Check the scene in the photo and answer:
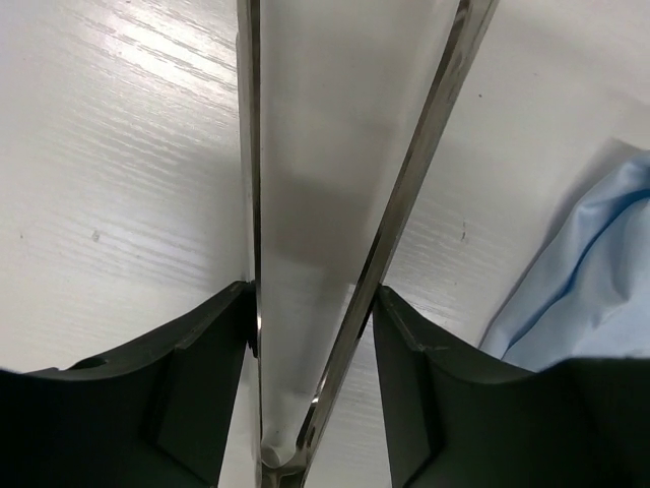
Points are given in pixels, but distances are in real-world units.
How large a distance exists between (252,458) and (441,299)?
0.380ft

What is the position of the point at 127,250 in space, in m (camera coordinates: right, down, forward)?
(-0.070, 0.001, 0.141)

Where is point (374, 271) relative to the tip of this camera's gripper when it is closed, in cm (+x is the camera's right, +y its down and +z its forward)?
(2.5, -0.7, 0.3)

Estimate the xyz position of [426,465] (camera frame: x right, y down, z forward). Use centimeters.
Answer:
(1.9, 4.2, 7.6)

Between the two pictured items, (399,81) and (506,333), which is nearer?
(399,81)

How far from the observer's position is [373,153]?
0.134 m

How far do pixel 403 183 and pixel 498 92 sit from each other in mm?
42

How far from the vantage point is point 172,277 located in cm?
14.6

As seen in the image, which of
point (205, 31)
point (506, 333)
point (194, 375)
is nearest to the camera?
point (194, 375)

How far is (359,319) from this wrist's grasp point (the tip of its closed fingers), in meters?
0.026

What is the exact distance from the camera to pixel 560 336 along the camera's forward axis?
0.148 meters

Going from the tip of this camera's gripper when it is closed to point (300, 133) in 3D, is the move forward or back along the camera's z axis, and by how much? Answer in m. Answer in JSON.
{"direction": "back", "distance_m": 0.020}

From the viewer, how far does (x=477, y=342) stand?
0.170 meters

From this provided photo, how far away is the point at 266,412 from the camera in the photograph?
17.6 centimetres

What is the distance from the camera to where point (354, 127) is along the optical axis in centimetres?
13.0

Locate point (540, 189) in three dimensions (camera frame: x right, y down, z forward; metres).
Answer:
(0.079, -0.021, 0.144)

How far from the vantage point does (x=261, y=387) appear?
169 mm

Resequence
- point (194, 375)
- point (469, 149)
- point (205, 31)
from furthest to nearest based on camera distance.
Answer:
point (469, 149), point (205, 31), point (194, 375)

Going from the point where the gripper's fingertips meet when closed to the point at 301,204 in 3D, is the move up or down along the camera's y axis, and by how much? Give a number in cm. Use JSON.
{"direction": "up", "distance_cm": 3.2}

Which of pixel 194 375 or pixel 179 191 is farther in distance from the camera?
pixel 179 191

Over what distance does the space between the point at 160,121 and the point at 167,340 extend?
0.234 ft

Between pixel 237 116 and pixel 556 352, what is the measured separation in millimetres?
143

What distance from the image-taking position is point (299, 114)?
12.7 cm

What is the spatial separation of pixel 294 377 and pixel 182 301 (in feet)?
0.186

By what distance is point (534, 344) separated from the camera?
6.10 inches

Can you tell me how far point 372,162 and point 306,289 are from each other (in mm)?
53

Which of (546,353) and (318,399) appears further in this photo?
(318,399)
